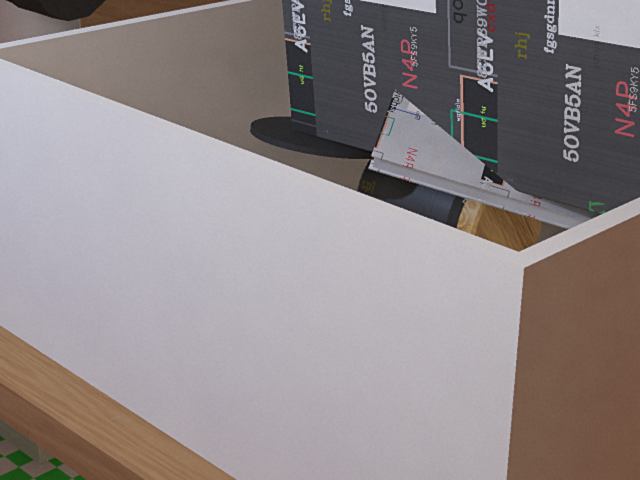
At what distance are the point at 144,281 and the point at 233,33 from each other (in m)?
0.261

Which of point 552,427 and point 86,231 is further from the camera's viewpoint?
point 86,231

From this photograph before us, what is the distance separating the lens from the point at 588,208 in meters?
0.654

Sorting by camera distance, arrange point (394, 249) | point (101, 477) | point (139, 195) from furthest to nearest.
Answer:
point (101, 477) > point (139, 195) > point (394, 249)

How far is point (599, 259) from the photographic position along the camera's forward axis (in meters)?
0.461

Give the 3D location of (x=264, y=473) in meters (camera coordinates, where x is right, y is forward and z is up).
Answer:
(-0.027, 0.579, -0.112)

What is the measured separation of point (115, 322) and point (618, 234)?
0.950 ft

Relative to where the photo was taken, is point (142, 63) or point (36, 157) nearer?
point (36, 157)

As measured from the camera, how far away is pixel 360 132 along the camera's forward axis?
0.750 metres

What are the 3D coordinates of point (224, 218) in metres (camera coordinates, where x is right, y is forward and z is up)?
(-0.043, 0.546, 0.010)

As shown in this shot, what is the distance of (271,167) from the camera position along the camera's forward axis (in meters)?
0.517

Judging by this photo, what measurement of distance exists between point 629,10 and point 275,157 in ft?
1.125

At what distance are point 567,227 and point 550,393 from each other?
23.8 centimetres

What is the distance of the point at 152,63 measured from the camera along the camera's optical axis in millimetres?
775

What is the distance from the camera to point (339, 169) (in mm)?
930

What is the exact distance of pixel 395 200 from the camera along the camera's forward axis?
2.596 ft

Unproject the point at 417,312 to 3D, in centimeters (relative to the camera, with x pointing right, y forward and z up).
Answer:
(3.8, 47.1, -2.8)

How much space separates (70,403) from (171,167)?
17.1cm

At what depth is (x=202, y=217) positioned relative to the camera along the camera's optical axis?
55.9cm

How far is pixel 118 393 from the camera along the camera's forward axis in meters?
0.662

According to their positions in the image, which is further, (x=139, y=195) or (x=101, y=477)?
(x=101, y=477)

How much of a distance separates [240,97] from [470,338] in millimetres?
421

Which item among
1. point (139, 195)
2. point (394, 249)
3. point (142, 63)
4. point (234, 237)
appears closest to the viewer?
point (394, 249)
